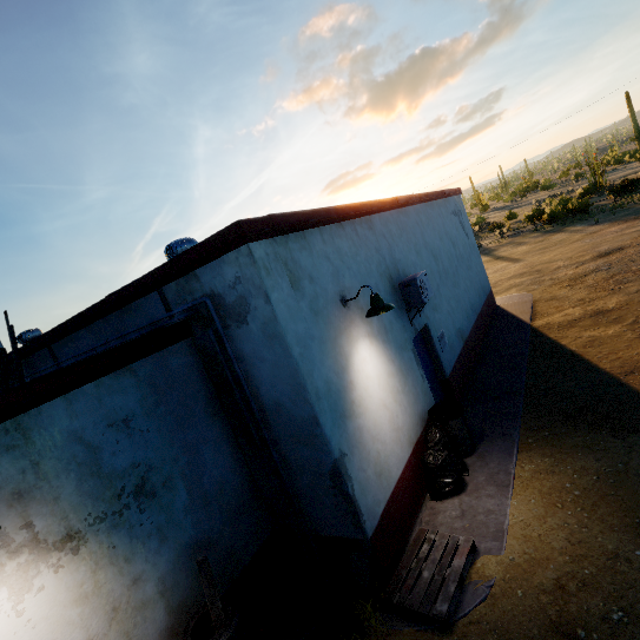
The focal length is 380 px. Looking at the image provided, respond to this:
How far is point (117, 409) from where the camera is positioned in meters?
4.25

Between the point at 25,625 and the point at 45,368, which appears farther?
the point at 45,368

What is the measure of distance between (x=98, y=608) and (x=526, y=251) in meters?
28.3

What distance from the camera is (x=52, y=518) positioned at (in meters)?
3.52

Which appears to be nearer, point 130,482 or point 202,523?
point 130,482

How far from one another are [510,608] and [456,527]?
1.34 m

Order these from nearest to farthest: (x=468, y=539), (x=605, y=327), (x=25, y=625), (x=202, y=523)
(x=25, y=625) < (x=202, y=523) < (x=468, y=539) < (x=605, y=327)

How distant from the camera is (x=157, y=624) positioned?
13.3ft

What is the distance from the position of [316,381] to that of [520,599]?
10.9 ft

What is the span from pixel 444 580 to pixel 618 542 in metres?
2.04

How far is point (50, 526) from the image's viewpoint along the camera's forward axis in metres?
3.49

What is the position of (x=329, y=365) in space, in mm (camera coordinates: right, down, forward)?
(115, 619, 5083)

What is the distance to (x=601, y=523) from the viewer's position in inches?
192

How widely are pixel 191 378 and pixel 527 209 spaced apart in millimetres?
62980

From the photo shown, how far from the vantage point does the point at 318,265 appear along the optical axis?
18.0 ft

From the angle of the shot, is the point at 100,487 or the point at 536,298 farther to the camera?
the point at 536,298

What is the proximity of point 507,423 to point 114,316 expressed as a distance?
756 cm

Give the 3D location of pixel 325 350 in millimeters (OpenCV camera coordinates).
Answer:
(68, 415, 5101)

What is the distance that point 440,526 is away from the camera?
5.71 meters

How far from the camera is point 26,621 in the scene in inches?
126

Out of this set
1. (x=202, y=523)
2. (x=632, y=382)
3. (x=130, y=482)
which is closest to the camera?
(x=130, y=482)

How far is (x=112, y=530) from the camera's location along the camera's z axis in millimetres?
3913

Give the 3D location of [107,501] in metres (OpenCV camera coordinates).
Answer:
(-2.28, 1.95, 3.95)
